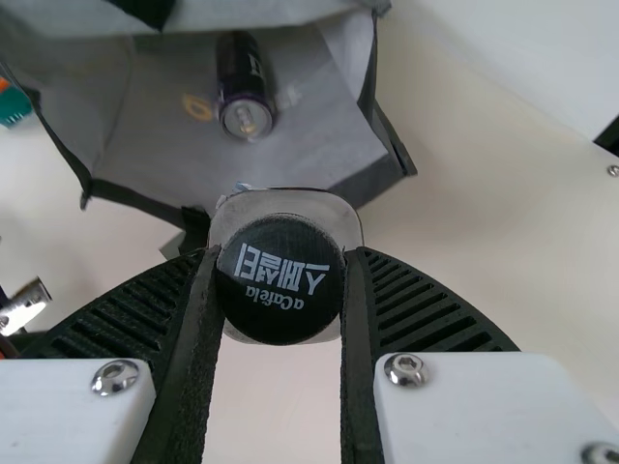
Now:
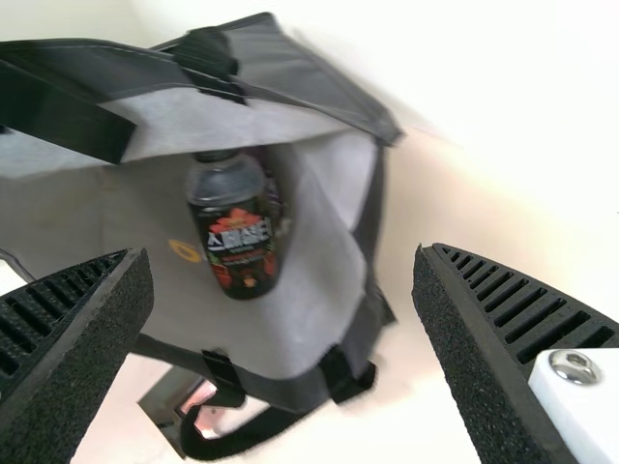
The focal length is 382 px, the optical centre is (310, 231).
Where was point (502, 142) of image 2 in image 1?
[503, 61]
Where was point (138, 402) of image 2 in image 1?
[160, 249]
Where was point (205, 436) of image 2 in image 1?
hidden
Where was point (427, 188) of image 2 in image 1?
[426, 99]
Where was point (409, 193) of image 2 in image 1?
[409, 102]
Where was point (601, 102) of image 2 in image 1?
[595, 27]
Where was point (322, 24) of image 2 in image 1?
out of view
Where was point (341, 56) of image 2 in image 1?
out of view
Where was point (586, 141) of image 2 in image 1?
[576, 66]
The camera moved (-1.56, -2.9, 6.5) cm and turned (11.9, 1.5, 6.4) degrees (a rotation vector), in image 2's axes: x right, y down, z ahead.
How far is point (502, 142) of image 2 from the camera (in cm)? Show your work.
Match in image 1: (503, 61)
Lens distortion: small
With the camera's turn undone = (503, 61) rotated by (-11.9, -1.5, -6.4) degrees = (463, 133)
Shift in x = 463 - 502 = -39 px
Pixels from centre = 463 - 310 = 153 px
Depth = (focal length * move right - pixels from centre * move ahead) / shift = (382 * (-1.56) - 153 * 6.5) / (-39) = (-595.92 - 994.5) / (-39) = -1590.42 / (-39) = 40.8 cm
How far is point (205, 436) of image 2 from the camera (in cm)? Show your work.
Match in image 1: hidden, so can't triangulate
Depth ~ 32.0 cm
